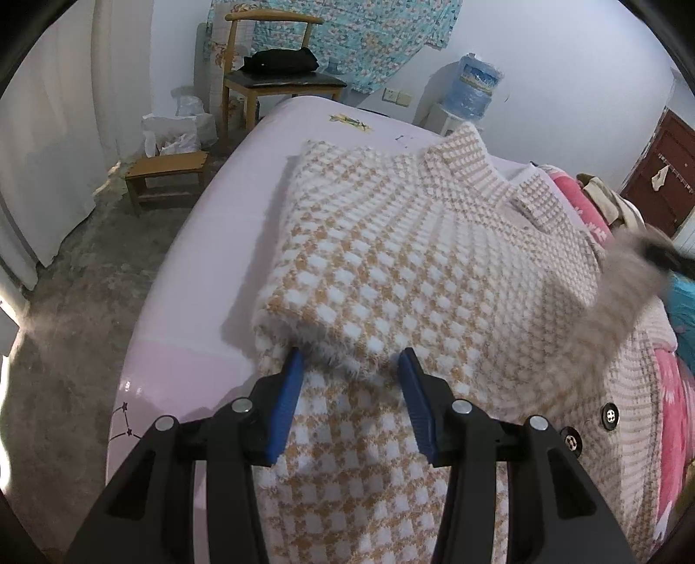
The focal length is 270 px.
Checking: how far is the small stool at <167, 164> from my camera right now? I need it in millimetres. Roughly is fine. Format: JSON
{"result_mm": 628}
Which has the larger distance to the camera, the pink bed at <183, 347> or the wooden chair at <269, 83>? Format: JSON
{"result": "wooden chair"}
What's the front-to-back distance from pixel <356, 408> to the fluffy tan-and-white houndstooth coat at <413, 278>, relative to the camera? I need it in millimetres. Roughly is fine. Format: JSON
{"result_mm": 27}
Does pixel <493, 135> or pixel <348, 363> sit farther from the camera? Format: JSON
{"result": "pixel <493, 135>"}
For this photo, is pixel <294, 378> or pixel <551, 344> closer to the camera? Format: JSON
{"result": "pixel <294, 378>"}
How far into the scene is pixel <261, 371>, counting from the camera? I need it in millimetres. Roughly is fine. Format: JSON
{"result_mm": 100}
